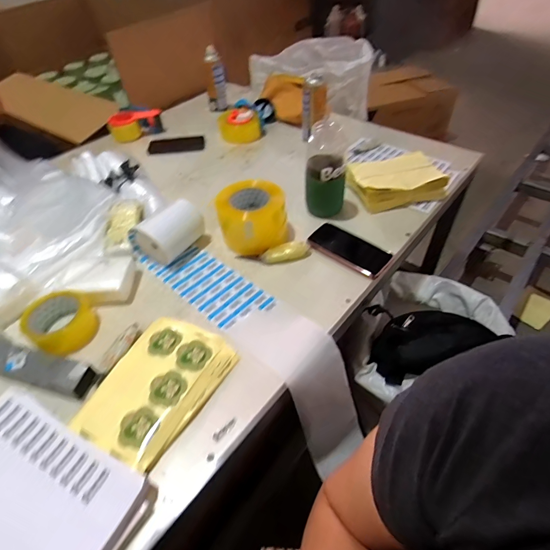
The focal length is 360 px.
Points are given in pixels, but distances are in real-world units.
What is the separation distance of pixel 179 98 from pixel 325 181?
954 millimetres

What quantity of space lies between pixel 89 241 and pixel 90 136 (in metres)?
0.542

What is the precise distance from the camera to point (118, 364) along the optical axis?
1.781 feet

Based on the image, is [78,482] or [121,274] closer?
[78,482]

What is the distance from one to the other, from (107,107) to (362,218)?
900 mm

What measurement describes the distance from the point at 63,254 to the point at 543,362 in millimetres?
753

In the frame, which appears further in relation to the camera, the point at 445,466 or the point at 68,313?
the point at 68,313

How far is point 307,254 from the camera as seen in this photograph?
27.81 inches

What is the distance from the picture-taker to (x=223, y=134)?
1.027 meters

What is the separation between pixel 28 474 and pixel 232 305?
13.91 inches

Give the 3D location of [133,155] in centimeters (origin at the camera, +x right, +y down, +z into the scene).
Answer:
(-39.6, -33.3, 99.2)

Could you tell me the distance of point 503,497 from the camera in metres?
0.190

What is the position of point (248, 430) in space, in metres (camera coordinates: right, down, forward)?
(-0.037, 0.213, 0.488)

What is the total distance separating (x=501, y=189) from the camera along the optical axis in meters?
1.579

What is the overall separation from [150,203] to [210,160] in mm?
253

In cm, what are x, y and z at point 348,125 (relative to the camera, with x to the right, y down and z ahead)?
(21.9, -44.4, 105.7)

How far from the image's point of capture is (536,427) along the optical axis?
184mm

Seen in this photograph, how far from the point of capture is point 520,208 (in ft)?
5.090

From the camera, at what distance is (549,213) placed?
1544 mm

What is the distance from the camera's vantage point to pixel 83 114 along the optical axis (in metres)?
1.140

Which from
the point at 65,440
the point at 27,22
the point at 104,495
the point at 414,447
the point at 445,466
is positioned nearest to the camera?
the point at 445,466

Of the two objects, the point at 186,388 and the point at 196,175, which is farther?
the point at 196,175

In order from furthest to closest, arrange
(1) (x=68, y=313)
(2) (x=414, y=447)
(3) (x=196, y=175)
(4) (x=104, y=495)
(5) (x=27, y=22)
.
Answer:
1. (5) (x=27, y=22)
2. (3) (x=196, y=175)
3. (1) (x=68, y=313)
4. (4) (x=104, y=495)
5. (2) (x=414, y=447)
